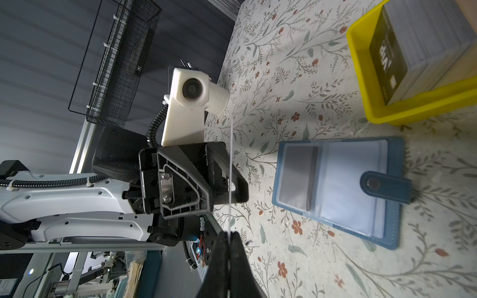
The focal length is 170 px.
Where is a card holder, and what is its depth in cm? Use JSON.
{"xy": [335, 185], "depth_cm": 20.5}
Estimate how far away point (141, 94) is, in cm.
62.7
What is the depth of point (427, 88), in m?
0.16
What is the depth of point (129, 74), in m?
0.54
